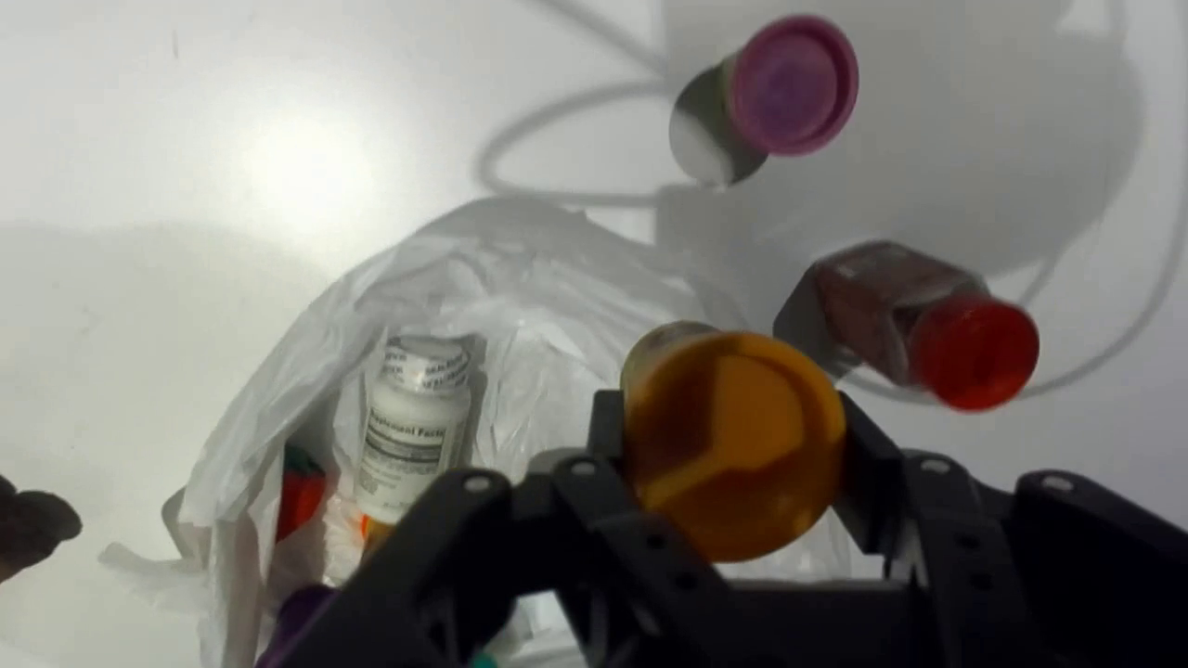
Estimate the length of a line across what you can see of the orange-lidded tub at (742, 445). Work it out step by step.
Real size ≈ 4.9 cm
Opposite edges: (733, 331), (733, 561)
Size in the image = 561 - 331 = 230 px
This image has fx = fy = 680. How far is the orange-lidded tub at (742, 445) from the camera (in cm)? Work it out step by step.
Depth = focal length · real size / size in the image = 680 · 4.9 / 230 = 14.5 cm
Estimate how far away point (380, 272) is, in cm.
26.5
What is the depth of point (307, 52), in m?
0.292
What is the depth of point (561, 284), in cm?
28.0
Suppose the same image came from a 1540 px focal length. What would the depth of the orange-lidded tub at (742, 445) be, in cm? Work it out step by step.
Depth = focal length · real size / size in the image = 1540 · 4.9 / 230 = 32.8 cm
